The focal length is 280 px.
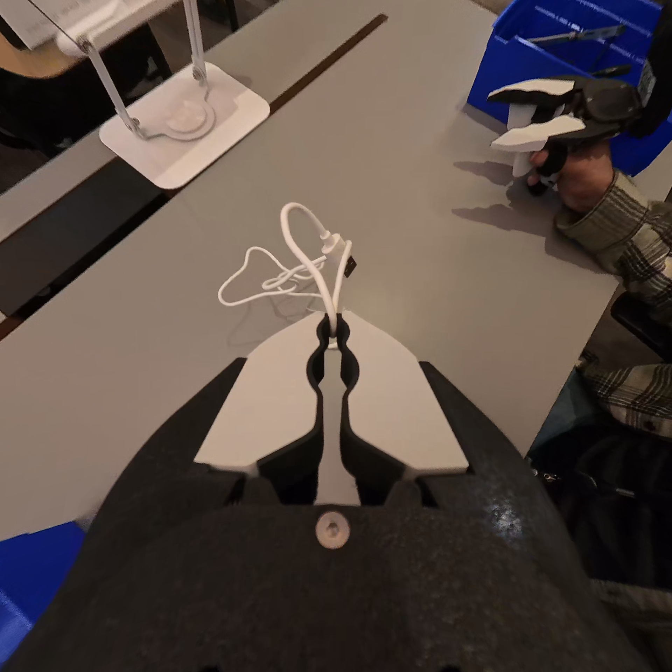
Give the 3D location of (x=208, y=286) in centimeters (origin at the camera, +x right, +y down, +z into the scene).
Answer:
(-16.9, -6.6, 37.4)

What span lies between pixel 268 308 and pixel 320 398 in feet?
1.00

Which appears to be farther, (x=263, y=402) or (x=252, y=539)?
(x=263, y=402)

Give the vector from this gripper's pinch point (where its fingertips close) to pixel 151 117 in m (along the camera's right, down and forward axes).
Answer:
(-0.282, -0.326, 0.289)

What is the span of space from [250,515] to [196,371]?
33.2 centimetres

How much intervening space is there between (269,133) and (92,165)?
263 mm

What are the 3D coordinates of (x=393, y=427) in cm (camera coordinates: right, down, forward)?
(1.5, 2.4, 7.2)

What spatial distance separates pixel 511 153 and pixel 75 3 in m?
0.56

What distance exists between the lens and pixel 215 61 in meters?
0.48

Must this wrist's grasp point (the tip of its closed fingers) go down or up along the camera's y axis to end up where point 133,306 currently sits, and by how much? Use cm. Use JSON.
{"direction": "up", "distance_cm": 2.8}

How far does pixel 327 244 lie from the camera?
0.19 meters

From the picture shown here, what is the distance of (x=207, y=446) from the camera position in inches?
2.63

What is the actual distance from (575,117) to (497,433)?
459 millimetres

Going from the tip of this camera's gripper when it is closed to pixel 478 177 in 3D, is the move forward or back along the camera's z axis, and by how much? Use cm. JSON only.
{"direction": "forward", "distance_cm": 30.1}

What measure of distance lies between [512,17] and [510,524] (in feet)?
2.23

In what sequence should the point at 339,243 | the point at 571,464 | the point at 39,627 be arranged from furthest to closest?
the point at 571,464, the point at 339,243, the point at 39,627

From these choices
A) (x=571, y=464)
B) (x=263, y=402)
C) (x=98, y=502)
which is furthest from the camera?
(x=571, y=464)

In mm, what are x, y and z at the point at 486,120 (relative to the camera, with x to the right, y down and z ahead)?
(255, -364, 478)

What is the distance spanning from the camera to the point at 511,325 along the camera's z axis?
1.253ft

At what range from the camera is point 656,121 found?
0.32 m

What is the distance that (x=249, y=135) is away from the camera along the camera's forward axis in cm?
44.3

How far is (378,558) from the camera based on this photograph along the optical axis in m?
0.05

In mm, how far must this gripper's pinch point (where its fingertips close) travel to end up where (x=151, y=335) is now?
311

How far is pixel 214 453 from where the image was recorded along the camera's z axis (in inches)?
2.56

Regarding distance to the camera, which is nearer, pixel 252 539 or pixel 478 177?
pixel 252 539

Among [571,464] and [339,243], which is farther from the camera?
[571,464]

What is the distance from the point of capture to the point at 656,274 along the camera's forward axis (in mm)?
379
